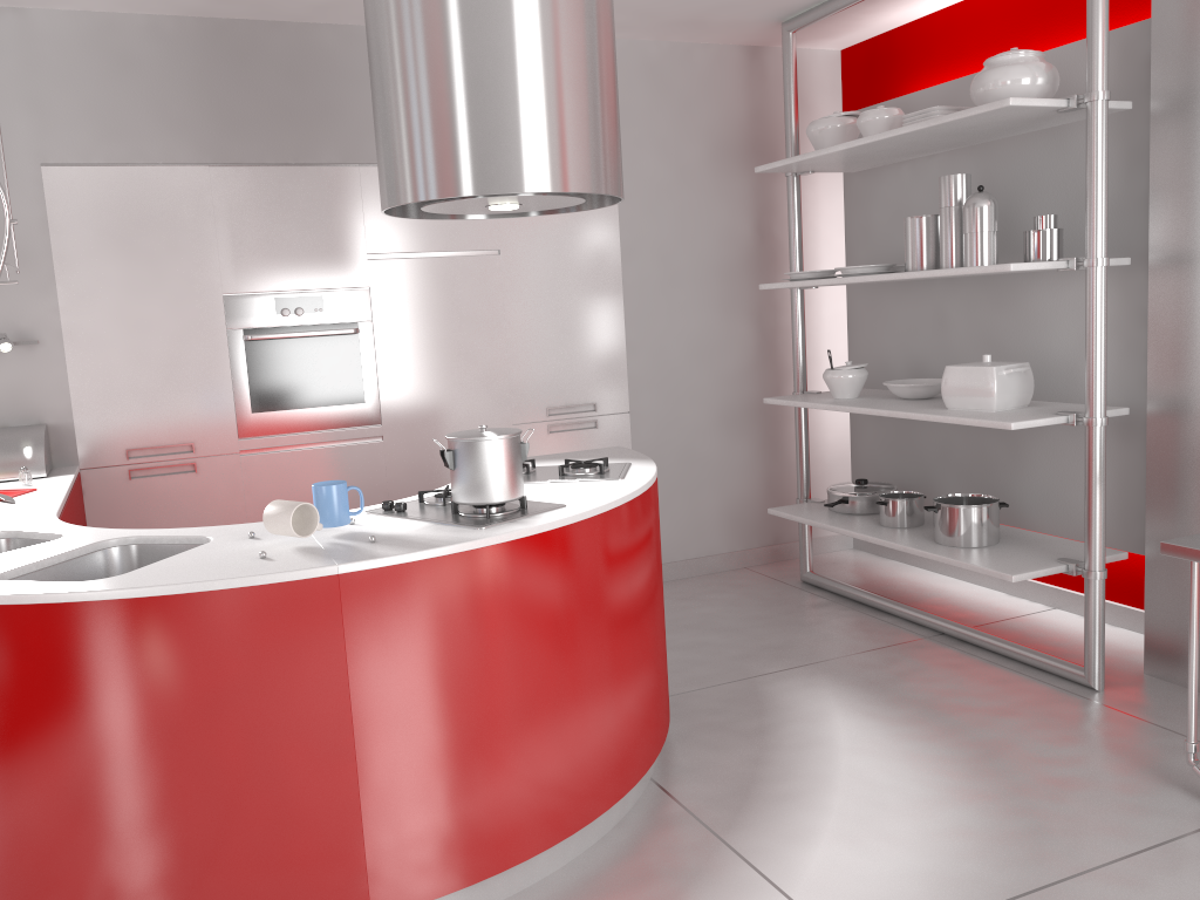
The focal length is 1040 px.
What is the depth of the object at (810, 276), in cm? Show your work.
Edges: (786, 277), (835, 274)
Actual size ≈ 21.5 cm
Apparent size = √((835 - 786)² + (277 - 274)²) = 49 px
Depth = focal length · actual size / apparent size = 1040 · 21.5 / 49 = 456.3 cm
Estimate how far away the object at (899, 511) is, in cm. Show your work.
Edges: (878, 509), (924, 509)
Actual size ≈ 18.9 cm
Apparent size = 924 - 878 = 46 px
Depth = focal length · actual size / apparent size = 1040 · 18.9 / 46 = 427.3 cm
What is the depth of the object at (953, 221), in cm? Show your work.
Edges: (955, 173), (953, 268)
Actual size ≈ 33.9 cm
Apparent size = √((955 - 953)² + (268 - 173)²) = 95 px
Depth = focal length · actual size / apparent size = 1040 · 33.9 / 95 = 371.1 cm
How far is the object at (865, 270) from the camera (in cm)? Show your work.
Edges: (835, 271), (903, 267)
Actual size ≈ 27.4 cm
Apparent size = √((903 - 835)² + (271 - 267)²) = 68 px
Depth = focal length · actual size / apparent size = 1040 · 27.4 / 68 = 419.1 cm
